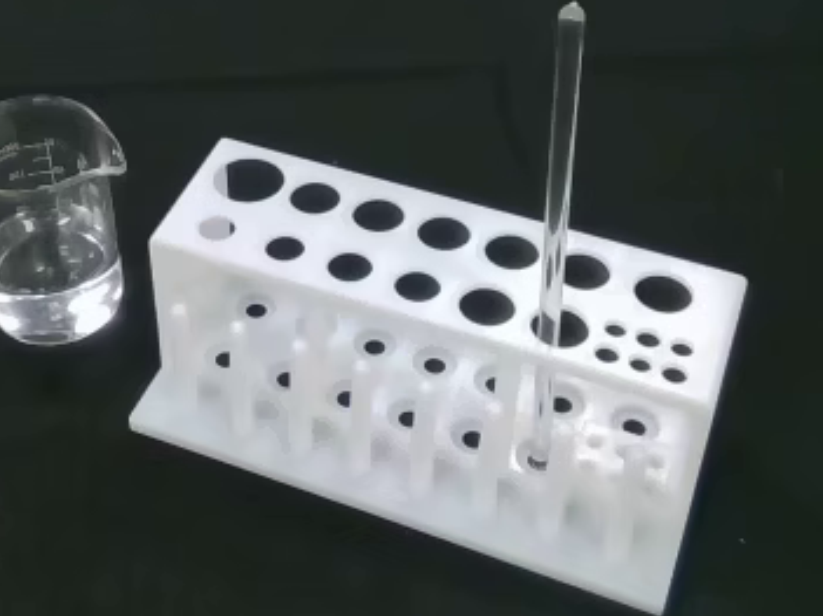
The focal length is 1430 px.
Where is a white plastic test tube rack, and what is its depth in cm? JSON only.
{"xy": [348, 347], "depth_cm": 57.2}
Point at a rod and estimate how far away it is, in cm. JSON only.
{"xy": [573, 19], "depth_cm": 42.6}
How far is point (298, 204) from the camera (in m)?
0.609
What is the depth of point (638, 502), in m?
0.566
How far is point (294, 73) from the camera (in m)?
0.808
